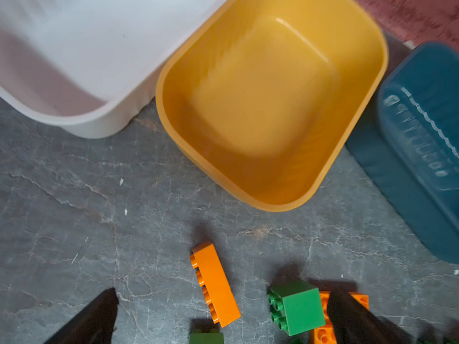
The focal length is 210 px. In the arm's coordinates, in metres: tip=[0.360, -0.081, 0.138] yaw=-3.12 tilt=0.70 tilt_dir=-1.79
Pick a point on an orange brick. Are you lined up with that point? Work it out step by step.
Orange brick: pixel (214, 283)
Spot straight below the gripper: (198, 263)
Error right in the picture ≈ 0.016 m
Error up in the picture ≈ -0.017 m
Picture right, in the arm's axes = (cos(yaw), sin(yaw)) = (cos(-3.12), sin(-3.12)) = (-1.000, -0.022)
Picture up, in the arm's axes = (-sin(yaw), cos(yaw)) = (0.022, -1.000)
Move = error right × picture right + error up × picture up = 0.016 × (-1.000, -0.022) + (-0.017) × (0.022, -1.000) = (-0.016, 0.017) m
New position = tip + move = (0.360, -0.081) + (-0.016, 0.017) = (0.344, -0.064) m
Distance to move = √((-0.016)² + 0.017²) = 0.023 m
Lined up (within 0.02 m)? 0.023 ≥ 0.02, so no
